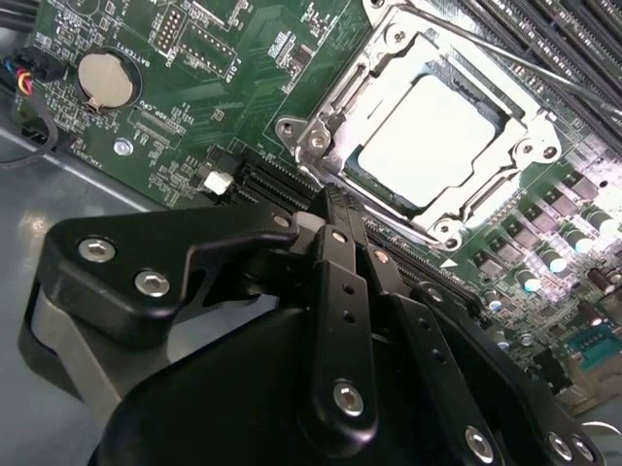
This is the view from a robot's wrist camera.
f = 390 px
Point to the cpu, then give the depth in inches. <423, 141>, 5.9 in
Where in the image do you see the green board, and how far from the camera (in inches)? <186, 69>, 5.7 in
Need depth of the round coin battery at <104, 80> from the camera. 5.6 in.
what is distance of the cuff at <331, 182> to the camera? No cuff in this image.
Depth to pixel <292, 83>, please. 5.8 in.
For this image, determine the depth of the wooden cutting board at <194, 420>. Not in the image.
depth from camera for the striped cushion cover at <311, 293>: Striped cushion cover not found.
